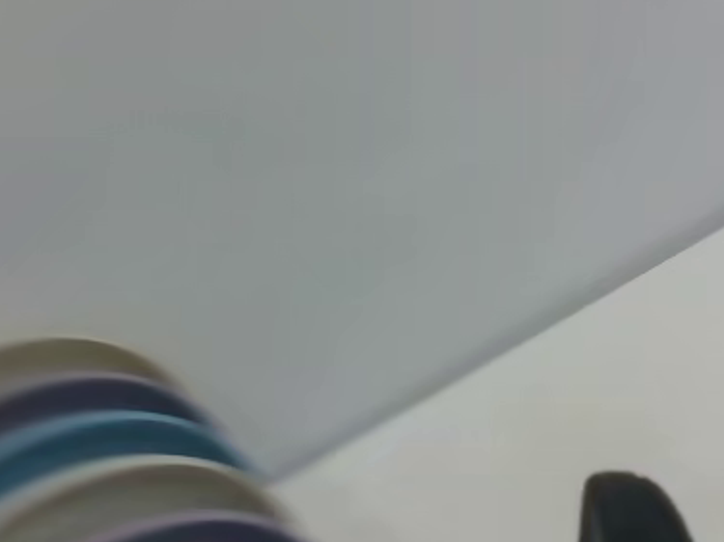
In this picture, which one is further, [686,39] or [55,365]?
[686,39]

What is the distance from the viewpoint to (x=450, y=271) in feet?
2.162

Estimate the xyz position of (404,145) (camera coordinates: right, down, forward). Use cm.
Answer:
(2.1, -6.2, 58.7)

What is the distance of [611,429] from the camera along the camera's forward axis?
0.689 meters

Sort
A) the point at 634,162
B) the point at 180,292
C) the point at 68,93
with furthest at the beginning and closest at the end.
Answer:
the point at 634,162, the point at 180,292, the point at 68,93

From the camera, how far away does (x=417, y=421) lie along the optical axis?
0.712 meters

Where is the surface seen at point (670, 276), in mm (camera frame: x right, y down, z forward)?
(203, 4, 780)

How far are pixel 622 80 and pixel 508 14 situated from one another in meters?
0.105

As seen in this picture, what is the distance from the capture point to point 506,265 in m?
0.685

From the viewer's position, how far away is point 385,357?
66.9cm

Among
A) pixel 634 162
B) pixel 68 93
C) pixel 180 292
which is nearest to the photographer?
pixel 68 93

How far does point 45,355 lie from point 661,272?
42.8 cm

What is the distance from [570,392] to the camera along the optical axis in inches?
28.12

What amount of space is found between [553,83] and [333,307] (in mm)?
165

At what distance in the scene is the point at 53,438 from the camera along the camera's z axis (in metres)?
0.475

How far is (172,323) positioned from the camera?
0.567m

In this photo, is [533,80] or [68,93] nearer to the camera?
[68,93]

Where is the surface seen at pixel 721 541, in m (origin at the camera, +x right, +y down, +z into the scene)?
(0.187, 0.141, 0.621)

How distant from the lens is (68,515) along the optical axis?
443 mm

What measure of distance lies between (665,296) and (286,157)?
1.070ft

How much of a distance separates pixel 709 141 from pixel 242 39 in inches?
13.77

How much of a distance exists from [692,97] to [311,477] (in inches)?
12.37

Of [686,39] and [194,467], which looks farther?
[686,39]
